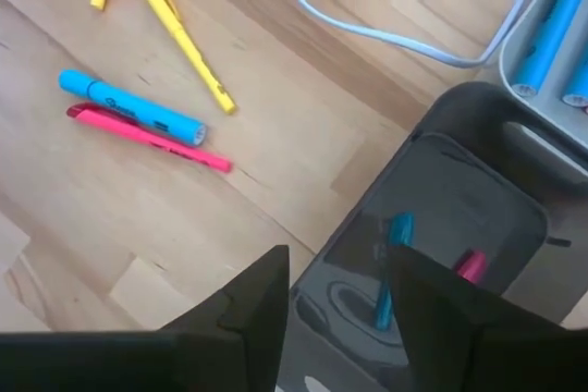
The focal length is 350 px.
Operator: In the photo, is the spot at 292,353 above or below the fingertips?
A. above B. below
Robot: B
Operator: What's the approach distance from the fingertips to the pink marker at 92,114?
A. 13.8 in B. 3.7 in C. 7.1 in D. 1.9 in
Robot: C
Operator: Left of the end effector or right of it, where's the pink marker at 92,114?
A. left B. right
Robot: A
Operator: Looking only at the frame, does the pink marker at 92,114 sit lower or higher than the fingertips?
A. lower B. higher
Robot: B
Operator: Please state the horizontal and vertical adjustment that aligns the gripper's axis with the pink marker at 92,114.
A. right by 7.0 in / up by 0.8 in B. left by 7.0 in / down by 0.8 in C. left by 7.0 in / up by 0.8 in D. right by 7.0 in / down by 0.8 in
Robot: C
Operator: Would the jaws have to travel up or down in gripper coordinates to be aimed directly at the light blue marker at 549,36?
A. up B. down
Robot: A
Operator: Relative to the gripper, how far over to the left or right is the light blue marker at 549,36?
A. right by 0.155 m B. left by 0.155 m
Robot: A
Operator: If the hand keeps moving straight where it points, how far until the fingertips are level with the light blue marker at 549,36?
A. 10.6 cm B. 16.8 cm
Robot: B
